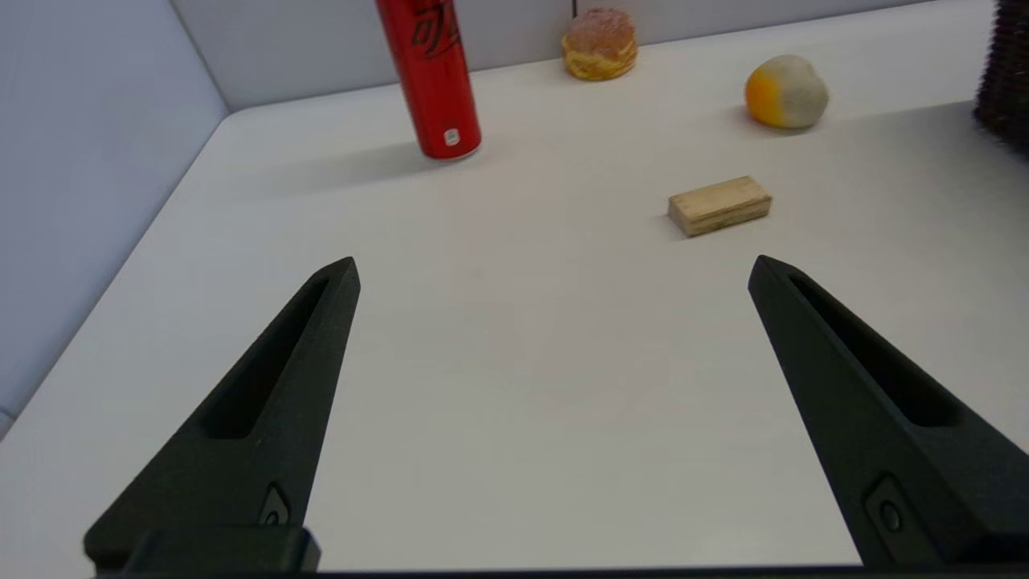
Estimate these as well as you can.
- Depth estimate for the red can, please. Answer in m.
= 0.407
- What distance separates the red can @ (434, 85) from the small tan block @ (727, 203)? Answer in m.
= 0.239
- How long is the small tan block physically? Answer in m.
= 0.065
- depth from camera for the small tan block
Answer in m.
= 0.347
